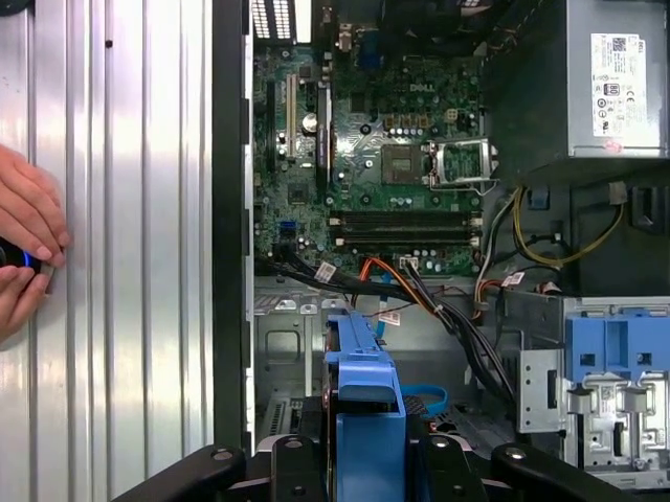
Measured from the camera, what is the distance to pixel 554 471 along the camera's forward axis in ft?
0.324

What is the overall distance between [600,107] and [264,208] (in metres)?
0.307

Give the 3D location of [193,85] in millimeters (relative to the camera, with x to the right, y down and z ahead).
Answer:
(-153, -187, 453)

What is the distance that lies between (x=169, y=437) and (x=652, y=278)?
0.489m

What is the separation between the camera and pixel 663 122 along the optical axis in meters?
0.310

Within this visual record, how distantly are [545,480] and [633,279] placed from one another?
34.3 cm

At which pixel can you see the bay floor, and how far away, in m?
[289,346], 0.452 m

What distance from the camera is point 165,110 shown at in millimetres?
451

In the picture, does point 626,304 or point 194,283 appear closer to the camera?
point 626,304

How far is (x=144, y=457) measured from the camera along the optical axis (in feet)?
1.464

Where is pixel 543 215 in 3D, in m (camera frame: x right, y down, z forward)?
(0.237, -0.045, 0.463)

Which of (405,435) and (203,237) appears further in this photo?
(203,237)

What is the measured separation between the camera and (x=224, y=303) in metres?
0.278

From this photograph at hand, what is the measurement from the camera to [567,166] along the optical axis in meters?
0.342

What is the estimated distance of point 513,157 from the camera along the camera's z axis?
1.284ft

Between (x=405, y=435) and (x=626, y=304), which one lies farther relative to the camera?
(x=626, y=304)

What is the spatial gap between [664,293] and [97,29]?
0.600 meters

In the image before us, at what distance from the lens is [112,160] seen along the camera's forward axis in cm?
44.8
